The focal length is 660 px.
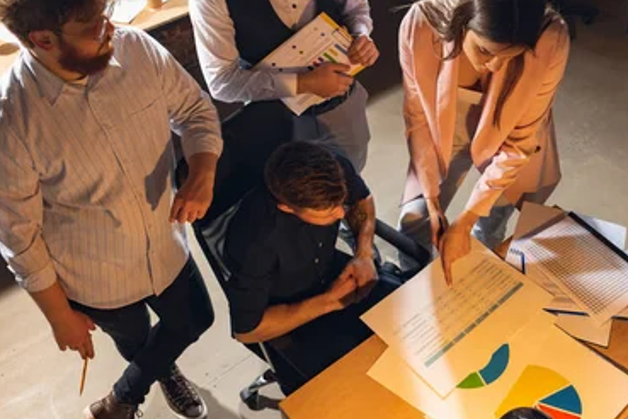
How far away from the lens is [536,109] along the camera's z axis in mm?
1849

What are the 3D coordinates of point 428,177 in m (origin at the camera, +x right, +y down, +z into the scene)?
(0.36, -0.10, 2.10)

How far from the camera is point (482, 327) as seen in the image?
162 centimetres

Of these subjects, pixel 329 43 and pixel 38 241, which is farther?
pixel 329 43

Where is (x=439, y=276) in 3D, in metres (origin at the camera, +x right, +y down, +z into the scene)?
(0.33, 0.17, 1.74)

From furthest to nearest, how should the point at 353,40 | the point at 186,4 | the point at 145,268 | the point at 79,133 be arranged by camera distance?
the point at 186,4
the point at 353,40
the point at 145,268
the point at 79,133

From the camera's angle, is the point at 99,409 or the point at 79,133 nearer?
the point at 79,133

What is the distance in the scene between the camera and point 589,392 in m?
1.51

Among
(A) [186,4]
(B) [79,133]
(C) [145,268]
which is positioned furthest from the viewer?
(A) [186,4]

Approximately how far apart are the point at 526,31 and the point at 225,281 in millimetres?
966

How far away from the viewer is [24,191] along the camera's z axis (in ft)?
4.73

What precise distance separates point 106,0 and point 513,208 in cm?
153

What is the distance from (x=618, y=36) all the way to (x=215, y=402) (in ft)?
9.83

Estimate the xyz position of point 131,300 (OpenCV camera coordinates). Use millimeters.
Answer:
(-498, 248, 1842)

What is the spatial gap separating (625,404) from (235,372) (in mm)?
1415

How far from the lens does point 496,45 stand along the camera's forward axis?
62.4 inches

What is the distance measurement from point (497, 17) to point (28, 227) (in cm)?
118

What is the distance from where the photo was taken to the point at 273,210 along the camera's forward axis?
1629 millimetres

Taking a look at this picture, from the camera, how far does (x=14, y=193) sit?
143 centimetres

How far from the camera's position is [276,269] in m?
1.73

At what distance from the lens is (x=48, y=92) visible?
1409 mm

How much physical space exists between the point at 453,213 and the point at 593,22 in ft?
5.77
